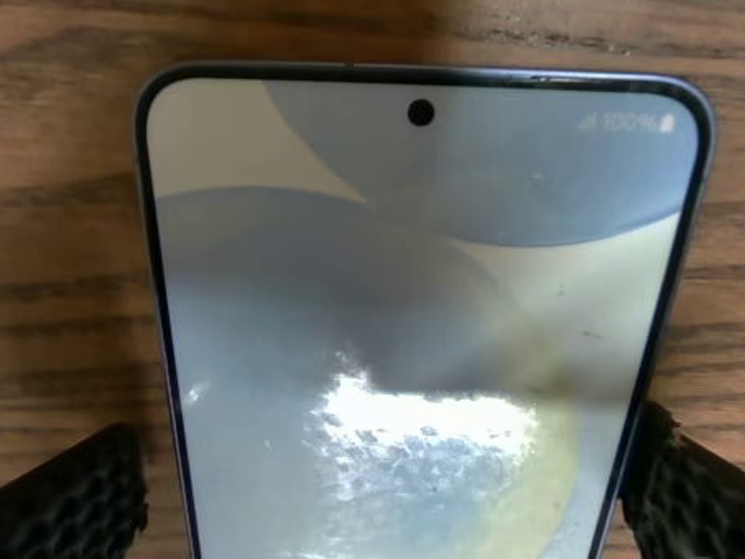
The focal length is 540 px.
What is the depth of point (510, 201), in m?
0.076
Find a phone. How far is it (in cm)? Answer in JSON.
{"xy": [420, 221], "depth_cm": 7.7}
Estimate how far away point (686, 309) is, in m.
0.086
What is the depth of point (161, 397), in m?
0.095
